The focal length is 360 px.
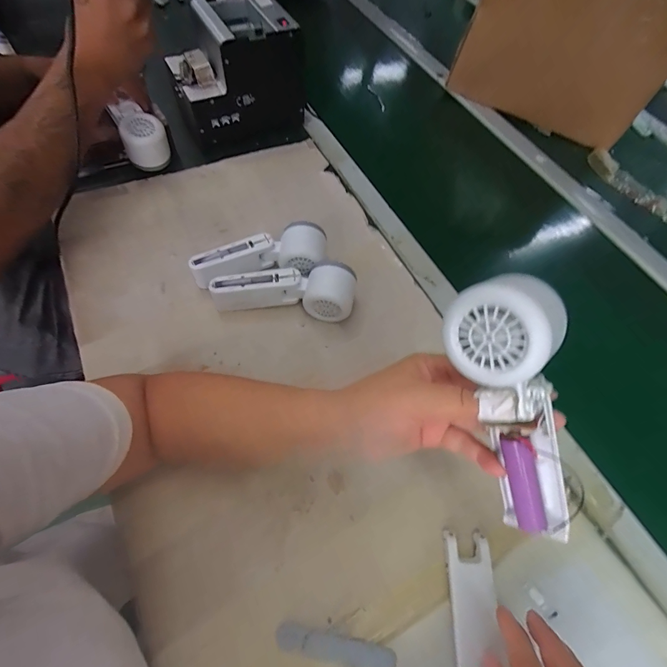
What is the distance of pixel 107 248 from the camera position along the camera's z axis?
47.0cm

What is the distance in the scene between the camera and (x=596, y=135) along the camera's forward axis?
2.169 feet

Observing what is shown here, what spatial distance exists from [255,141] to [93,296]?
352mm

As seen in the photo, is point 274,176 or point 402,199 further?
point 402,199

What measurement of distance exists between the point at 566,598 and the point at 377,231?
0.455m

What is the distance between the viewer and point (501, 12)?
0.603 m

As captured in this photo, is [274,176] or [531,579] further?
[274,176]

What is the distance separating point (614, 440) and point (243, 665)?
662 mm

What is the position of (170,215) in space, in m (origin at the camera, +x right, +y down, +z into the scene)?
(-0.229, -0.165, 0.502)

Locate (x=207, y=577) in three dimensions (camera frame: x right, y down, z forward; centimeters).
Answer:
(-10.9, 20.9, 31.5)

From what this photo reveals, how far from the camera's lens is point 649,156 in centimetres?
74.0

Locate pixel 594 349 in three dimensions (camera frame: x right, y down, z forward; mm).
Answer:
(469, 28, 657)

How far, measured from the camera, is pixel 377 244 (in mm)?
505

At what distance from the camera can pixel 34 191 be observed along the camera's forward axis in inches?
14.60

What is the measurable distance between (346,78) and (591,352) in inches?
49.64

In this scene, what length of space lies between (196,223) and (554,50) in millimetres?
675

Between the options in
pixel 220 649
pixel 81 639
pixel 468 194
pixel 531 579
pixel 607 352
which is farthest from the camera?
pixel 468 194

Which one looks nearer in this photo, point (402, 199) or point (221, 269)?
point (221, 269)

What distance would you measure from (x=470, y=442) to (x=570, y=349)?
1.788 feet

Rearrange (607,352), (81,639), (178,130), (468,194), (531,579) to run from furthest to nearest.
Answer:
(468,194) → (607,352) → (178,130) → (531,579) → (81,639)

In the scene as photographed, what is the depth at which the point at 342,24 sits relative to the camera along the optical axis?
1.005 m

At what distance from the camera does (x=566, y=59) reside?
624 millimetres

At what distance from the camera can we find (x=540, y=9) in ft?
1.929
